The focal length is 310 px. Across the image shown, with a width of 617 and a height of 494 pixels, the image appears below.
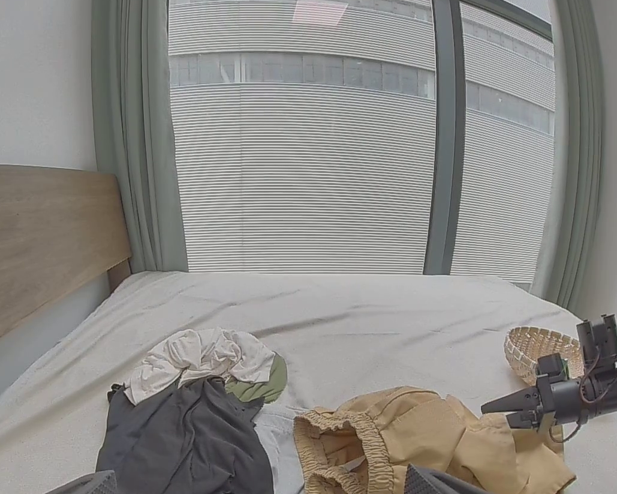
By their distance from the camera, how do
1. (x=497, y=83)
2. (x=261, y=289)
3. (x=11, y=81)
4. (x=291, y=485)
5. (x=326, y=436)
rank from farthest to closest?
1. (x=497, y=83)
2. (x=261, y=289)
3. (x=11, y=81)
4. (x=326, y=436)
5. (x=291, y=485)

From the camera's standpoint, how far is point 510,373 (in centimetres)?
66.0

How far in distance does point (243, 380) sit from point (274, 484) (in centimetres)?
24.2

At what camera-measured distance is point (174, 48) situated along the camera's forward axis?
4.442ft

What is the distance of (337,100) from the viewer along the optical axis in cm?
155.3

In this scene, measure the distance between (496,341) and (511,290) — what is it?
78.8 centimetres

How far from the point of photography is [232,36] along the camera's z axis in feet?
4.608

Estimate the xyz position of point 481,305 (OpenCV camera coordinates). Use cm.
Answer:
(69.9, 20.3, 117.7)

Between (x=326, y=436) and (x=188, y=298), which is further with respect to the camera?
(x=188, y=298)

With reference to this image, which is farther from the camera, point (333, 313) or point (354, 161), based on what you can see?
point (354, 161)

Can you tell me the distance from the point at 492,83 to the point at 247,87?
51.77 inches

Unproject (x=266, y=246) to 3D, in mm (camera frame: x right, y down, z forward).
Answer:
(-206, -7, 1561)

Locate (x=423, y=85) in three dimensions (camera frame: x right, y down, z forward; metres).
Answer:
(0.630, -0.881, 1.635)

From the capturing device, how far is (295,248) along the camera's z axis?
159.5 centimetres

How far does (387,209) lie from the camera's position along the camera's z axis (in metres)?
1.687

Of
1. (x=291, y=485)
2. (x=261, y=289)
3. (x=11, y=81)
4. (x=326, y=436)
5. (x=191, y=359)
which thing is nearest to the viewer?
(x=291, y=485)

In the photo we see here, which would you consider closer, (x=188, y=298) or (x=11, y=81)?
(x=11, y=81)

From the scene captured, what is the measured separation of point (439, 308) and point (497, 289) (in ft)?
1.926

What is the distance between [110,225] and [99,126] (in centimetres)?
47.8

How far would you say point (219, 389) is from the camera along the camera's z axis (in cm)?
48.6

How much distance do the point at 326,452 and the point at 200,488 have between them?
0.197m

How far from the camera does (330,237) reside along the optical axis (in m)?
1.632

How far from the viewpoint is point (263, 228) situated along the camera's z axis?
1550 millimetres
